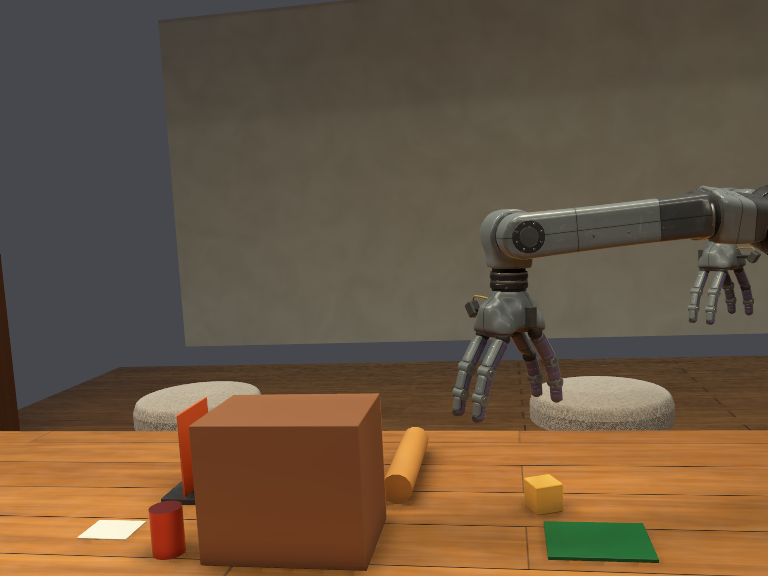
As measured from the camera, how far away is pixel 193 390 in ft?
7.333

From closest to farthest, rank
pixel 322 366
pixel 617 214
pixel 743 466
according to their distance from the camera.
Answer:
pixel 617 214 → pixel 743 466 → pixel 322 366

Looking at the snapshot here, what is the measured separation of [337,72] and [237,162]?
4.373 ft

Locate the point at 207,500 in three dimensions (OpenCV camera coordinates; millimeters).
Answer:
(-266, 320, 1075)

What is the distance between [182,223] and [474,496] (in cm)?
648.5

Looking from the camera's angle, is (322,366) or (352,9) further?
(352,9)

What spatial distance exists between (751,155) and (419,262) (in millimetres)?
3125

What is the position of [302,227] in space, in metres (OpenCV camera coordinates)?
(-0.811, -0.602, 7.092)

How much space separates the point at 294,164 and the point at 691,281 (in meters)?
3.913

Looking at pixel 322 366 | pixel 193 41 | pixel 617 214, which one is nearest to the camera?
pixel 617 214

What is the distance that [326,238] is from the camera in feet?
23.176

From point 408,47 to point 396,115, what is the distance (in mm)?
636

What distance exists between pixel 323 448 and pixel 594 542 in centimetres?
43.8

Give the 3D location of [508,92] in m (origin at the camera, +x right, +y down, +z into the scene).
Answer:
(1.156, -1.816, 6.621)

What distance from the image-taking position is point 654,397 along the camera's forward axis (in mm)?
1941

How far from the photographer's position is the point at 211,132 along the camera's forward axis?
713.6 cm

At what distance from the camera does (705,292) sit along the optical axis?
6533 millimetres

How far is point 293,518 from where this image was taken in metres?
1.055

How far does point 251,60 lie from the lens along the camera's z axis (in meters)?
6.986

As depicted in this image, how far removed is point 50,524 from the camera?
1273mm

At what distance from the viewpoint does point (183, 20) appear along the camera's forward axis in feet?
23.141

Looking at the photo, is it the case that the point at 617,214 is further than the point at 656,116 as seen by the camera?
No
